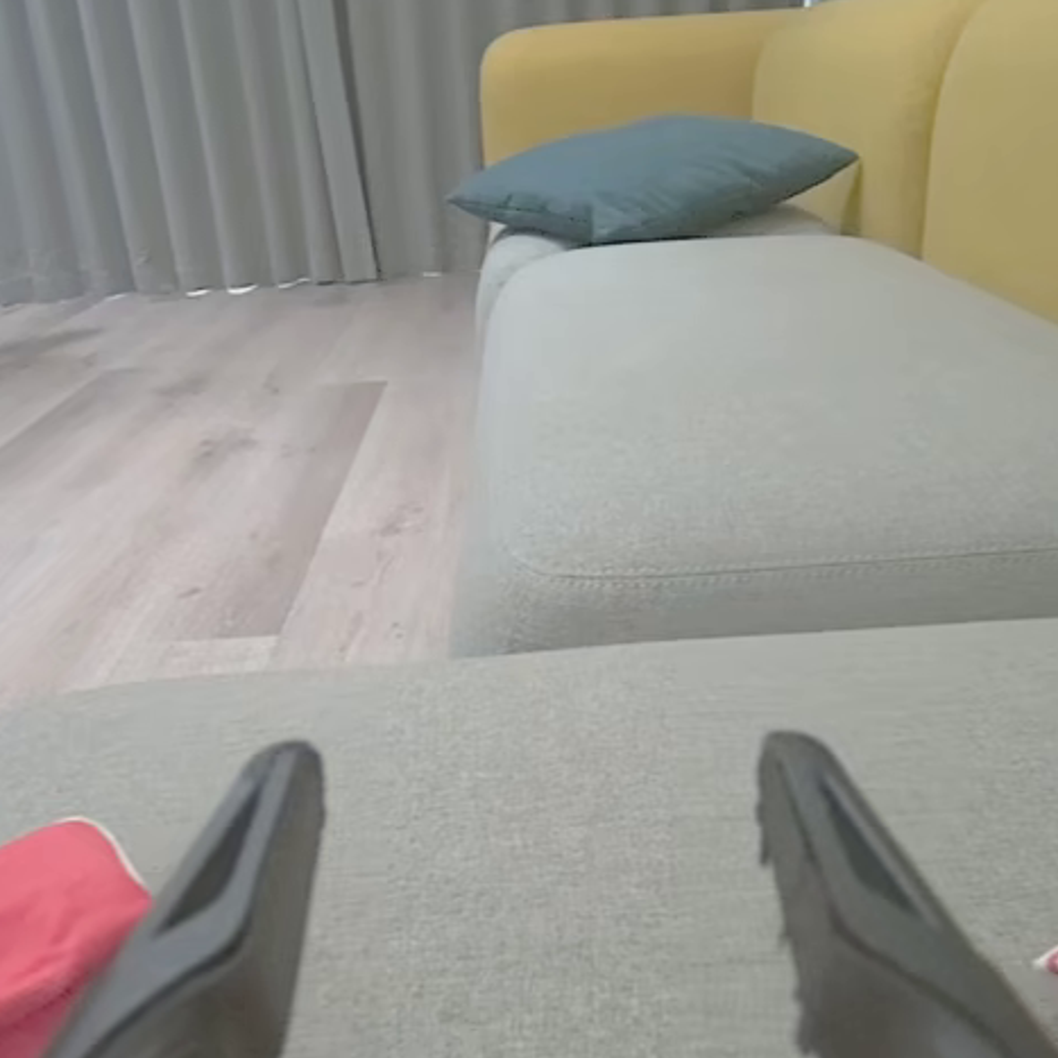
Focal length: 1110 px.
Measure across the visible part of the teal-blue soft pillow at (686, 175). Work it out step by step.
Real size ≈ 65.1 cm
Edges: (449, 197), (855, 160)
Apparent size = √((855 - 449)² + (197 - 160)²) = 408 px
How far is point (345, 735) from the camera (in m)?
0.419
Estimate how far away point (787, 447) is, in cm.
70.2
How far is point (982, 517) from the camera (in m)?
0.634
